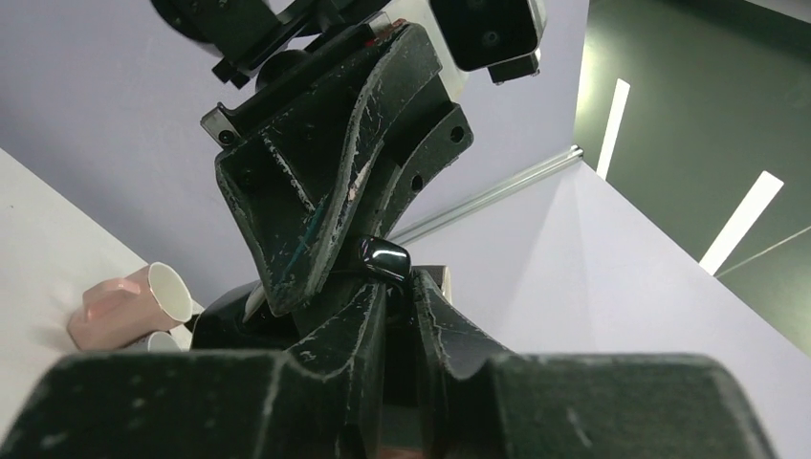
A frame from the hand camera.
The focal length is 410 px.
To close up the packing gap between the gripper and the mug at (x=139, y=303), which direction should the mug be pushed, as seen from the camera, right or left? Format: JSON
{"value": "right"}
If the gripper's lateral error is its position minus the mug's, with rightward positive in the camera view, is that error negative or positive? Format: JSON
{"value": "positive"}
